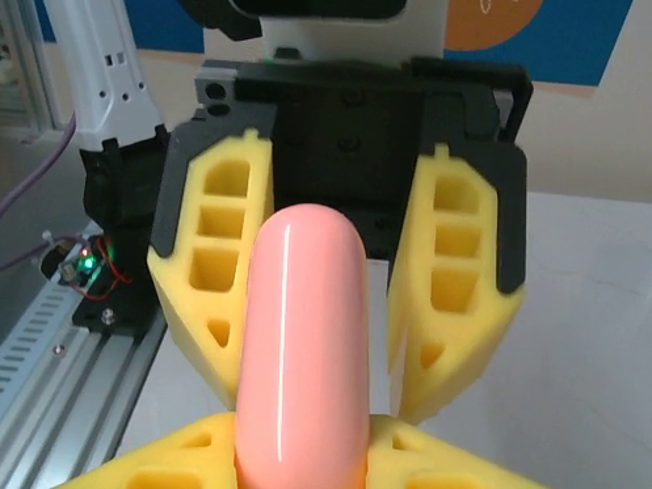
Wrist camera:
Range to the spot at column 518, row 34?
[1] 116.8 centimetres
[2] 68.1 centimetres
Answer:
2
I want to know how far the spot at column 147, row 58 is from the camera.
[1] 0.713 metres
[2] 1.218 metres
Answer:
1
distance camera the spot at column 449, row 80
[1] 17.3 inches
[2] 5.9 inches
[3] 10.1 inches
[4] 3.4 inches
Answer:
2
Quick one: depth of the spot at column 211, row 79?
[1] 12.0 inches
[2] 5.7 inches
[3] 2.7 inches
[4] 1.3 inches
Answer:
2
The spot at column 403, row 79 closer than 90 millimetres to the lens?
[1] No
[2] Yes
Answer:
1
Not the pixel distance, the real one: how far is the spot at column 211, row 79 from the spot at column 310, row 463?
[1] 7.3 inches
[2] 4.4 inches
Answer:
2
